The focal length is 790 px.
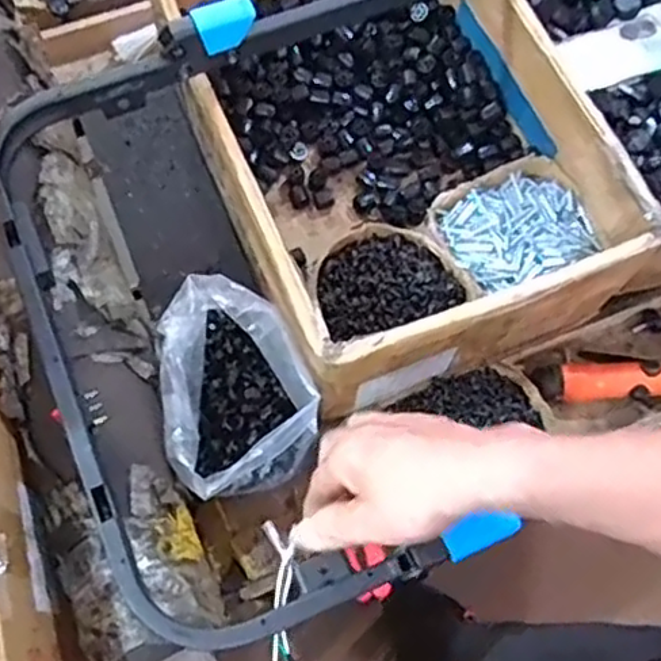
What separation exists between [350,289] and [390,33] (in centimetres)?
35.5

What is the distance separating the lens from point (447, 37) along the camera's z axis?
94.3 centimetres

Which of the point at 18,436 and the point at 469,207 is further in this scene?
the point at 469,207

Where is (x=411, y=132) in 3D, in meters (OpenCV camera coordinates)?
(0.093, -0.231, 0.925)

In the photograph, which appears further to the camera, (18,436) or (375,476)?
(18,436)

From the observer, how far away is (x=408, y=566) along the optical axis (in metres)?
0.539

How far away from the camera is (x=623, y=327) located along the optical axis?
0.901 metres

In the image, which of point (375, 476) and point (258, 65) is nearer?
point (375, 476)

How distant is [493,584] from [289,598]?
0.887 metres

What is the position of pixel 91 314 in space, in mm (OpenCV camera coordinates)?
(-200, -13, 653)

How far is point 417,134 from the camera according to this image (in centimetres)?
92.5

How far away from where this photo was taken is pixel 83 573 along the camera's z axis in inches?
22.93

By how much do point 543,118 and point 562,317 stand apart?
22.1 cm

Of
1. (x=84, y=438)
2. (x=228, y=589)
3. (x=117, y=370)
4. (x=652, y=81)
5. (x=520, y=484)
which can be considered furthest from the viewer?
(x=652, y=81)

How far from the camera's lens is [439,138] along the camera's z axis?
92.6cm

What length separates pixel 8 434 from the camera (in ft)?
2.003

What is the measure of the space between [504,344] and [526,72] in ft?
0.953

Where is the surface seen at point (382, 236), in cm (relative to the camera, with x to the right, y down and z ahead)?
(5.2, -9.6, 81.1)

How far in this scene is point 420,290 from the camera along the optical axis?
781 mm

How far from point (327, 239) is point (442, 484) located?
467 mm

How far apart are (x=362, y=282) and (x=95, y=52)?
534mm

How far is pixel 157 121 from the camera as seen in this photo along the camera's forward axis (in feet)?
3.113

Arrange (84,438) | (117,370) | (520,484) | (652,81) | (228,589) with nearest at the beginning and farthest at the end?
(520,484) < (84,438) < (117,370) < (228,589) < (652,81)
